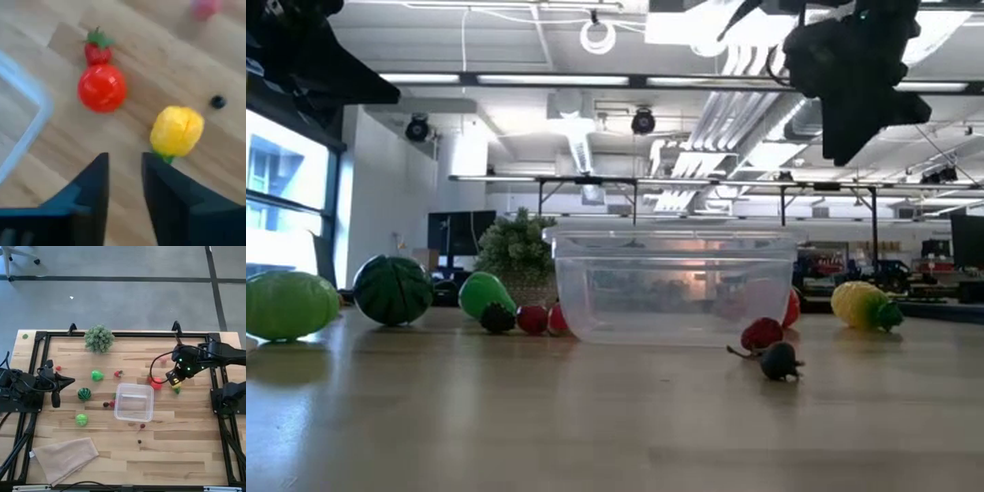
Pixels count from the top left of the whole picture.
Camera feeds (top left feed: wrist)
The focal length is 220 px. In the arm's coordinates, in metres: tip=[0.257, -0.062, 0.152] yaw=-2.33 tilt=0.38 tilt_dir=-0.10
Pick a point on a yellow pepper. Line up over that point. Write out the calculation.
Yellow pepper: at (176, 131)
Going straight down, the gripper lands at: (148, 131)
Offset right in the image: about 0.031 m
Offset up in the image: about 0.004 m
Image right, in the arm's axes = (cos(yaw), sin(yaw)) = (cos(-2.33), sin(-2.33)) = (-0.688, -0.725)
Image up, in the arm's axes = (-sin(yaw), cos(yaw)) = (0.725, -0.688)
Move = offset right * image right + offset up * image up = 0.031 * (-0.688, -0.725) + 0.004 * (0.725, -0.688) = (-0.018, -0.025) m
New position = tip + move = (0.257, -0.062) + (-0.018, -0.025) = (0.239, -0.087) m
Length of the move = sqrt((-0.018)^2 + (-0.025)^2) = 0.031 m
Already lined up (within 0.02 m)? 0.031 >= 0.02, so no
